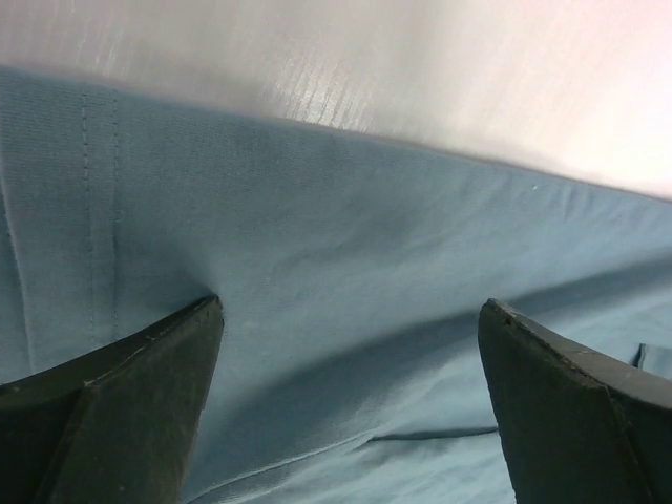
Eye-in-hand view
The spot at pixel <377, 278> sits 17.8 cm from the camera.
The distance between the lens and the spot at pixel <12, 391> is 7.7 cm.
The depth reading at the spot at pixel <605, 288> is 25.0 cm.
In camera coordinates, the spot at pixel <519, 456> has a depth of 11.1 cm.
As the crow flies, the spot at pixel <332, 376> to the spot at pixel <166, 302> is 8.0 cm.
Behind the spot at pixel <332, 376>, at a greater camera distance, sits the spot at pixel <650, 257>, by 6.4 cm.
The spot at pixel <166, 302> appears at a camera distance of 14.5 cm.
